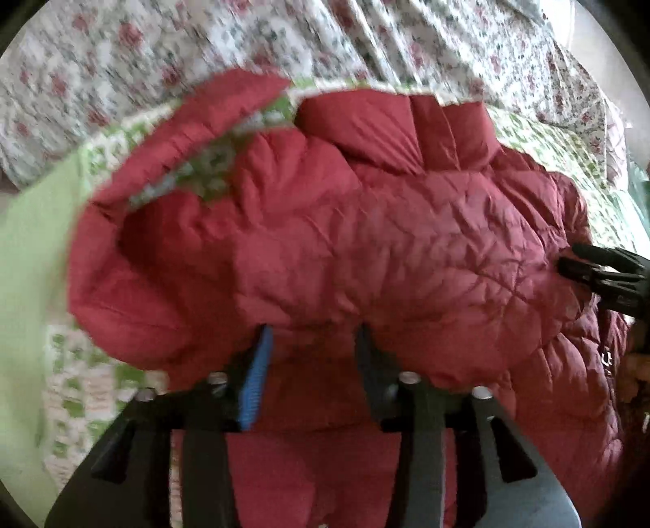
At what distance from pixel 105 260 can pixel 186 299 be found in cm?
7.4

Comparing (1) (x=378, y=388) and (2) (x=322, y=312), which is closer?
(1) (x=378, y=388)

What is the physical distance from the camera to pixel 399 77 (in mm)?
294

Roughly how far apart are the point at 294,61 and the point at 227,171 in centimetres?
18.0

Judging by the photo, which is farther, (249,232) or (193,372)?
(249,232)

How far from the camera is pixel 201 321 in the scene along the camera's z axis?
0.460 feet

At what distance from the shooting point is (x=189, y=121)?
16.2 cm

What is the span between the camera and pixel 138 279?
14.9 cm

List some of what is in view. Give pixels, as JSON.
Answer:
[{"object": "floral bedding", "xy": [122, 81]}]

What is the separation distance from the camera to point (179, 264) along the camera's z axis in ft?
0.502

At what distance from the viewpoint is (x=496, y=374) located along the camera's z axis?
12.3 cm

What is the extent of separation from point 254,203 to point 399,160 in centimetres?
15.0

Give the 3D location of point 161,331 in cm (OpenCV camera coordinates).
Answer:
(-9.4, 4.1, 13.2)

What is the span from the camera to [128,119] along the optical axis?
0.240 meters

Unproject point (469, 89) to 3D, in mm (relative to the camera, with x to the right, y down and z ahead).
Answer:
(284, -321, 305)

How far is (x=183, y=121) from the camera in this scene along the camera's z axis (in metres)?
0.163

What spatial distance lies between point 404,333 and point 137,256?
0.205 metres

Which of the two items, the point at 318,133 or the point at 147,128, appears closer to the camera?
the point at 318,133
